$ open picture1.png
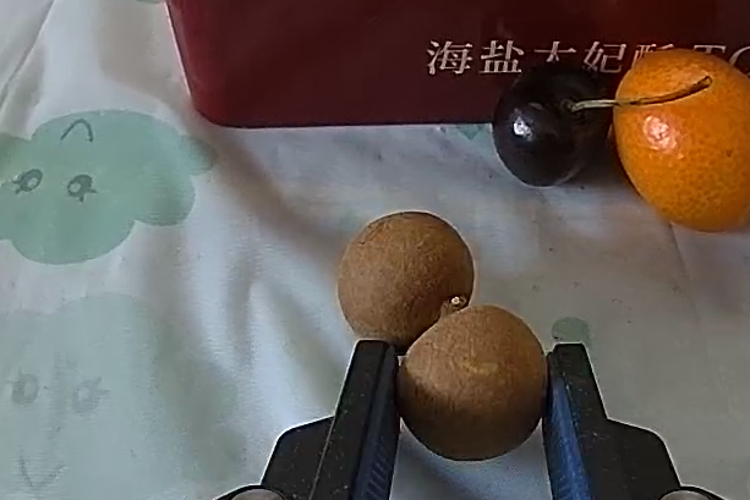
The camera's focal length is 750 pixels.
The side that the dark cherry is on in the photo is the right.
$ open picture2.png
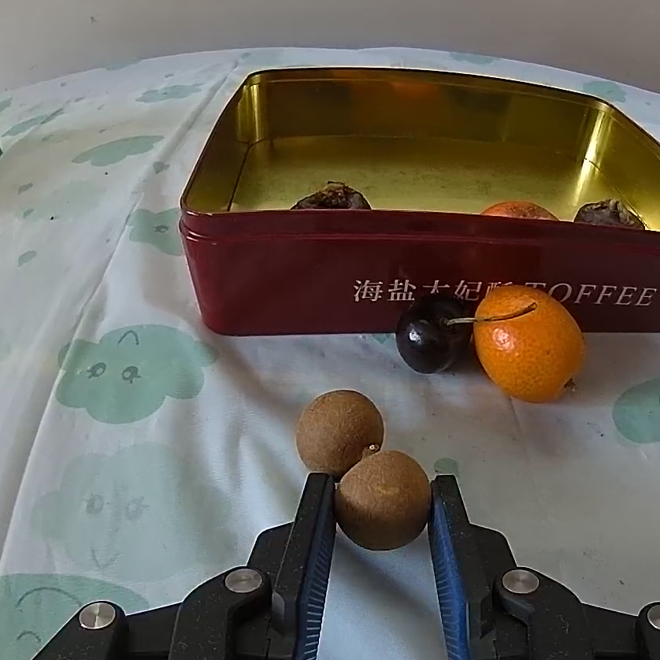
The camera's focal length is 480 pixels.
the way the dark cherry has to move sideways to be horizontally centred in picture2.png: left.
